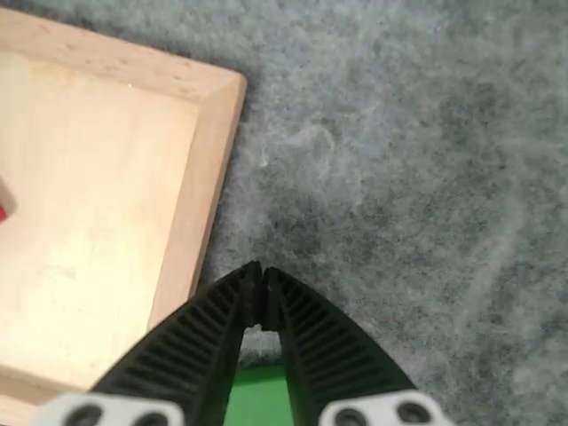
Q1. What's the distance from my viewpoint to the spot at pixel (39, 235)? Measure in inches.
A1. It's 4.9 in away.

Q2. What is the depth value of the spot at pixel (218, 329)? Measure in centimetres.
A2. That's 9.4 cm.

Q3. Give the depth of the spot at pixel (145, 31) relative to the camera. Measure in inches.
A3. Looks like 4.6 in.

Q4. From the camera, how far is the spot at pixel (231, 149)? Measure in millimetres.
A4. About 116 mm.

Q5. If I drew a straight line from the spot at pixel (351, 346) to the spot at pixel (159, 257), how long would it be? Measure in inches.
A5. Approximately 2.6 in.

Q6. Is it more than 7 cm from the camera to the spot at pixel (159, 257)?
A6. yes

